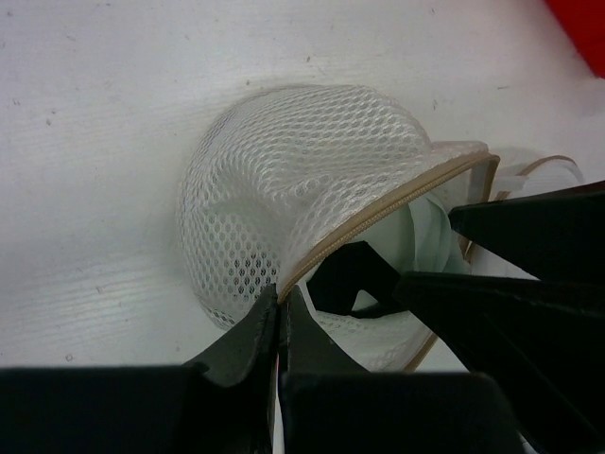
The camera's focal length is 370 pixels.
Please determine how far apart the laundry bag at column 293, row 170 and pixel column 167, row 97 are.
11.9 cm

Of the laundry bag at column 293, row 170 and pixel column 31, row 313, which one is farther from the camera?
pixel column 31, row 313

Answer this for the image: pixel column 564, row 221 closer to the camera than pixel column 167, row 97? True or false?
true

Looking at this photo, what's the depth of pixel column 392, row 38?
25.9 cm

